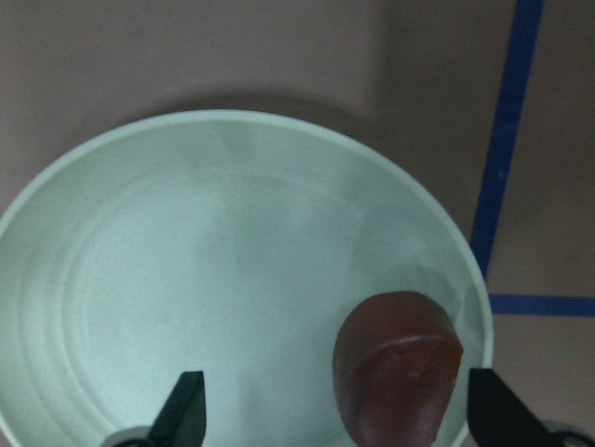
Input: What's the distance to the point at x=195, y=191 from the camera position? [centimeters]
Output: 16.6
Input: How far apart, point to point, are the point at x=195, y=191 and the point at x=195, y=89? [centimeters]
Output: 3.8
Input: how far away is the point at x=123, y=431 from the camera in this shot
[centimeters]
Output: 19.4
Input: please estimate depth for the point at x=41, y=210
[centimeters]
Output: 15.0
